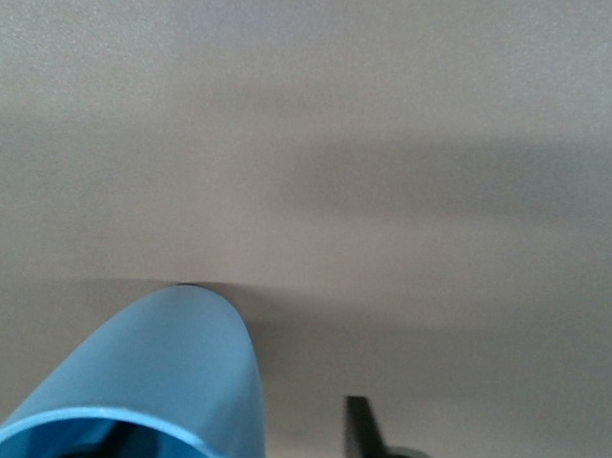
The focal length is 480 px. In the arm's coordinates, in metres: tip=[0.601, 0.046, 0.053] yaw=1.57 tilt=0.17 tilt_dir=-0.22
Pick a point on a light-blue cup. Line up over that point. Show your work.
Light-blue cup: at (168, 366)
Where the gripper would land: (265, 343)
Offset right in the image ≈ -0.020 m
Offset up in the image ≈ 0.035 m, ignoring height (the point only appears below the landing spot because of the viewpoint)
Image right, in the arm's axes = (cos(yaw), sin(yaw)) = (cos(1.57), sin(1.57)) = (0.001, 1.000)
Image up, in the arm's axes = (-sin(yaw), cos(yaw)) = (-1.000, 0.001)
Move = offset right × image right + offset up × image up = -0.020 × (0.001, 1.000) + 0.035 × (-1.000, 0.001) = (-0.035, -0.020) m
New position = tip + move = (0.601, 0.046) + (-0.035, -0.020) = (0.566, 0.026) m
Length of the move = √((-0.035)² + (-0.020)²) = 0.040 m
Lined up before moving (within 0.02 m)? 0.040 ≥ 0.02, so no
